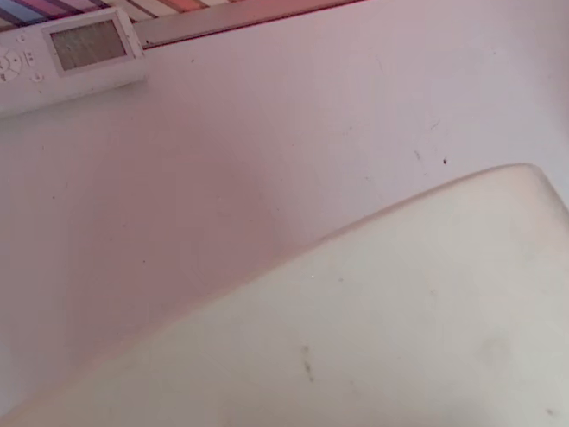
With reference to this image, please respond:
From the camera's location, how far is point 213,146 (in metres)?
0.399

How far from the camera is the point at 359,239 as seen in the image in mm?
116

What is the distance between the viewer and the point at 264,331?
10.6 cm

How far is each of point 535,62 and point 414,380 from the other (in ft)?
1.484

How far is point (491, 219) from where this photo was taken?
0.124 metres

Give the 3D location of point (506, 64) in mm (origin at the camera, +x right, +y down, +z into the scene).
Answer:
(183, -113, 483)

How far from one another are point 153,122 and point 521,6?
1.097 ft

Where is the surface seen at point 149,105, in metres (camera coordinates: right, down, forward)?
(-0.091, -0.067, 0.402)

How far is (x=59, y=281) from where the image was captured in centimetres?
34.4

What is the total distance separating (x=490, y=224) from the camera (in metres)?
0.124

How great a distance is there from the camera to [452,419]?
4.07 inches

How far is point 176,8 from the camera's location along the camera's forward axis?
45.4 centimetres

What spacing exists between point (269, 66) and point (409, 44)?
4.69 inches

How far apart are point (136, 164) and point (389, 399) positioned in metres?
0.308

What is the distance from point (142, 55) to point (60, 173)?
3.63 inches

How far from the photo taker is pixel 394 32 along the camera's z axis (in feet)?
1.548

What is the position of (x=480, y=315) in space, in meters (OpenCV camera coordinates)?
(0.039, 0.019, 0.113)
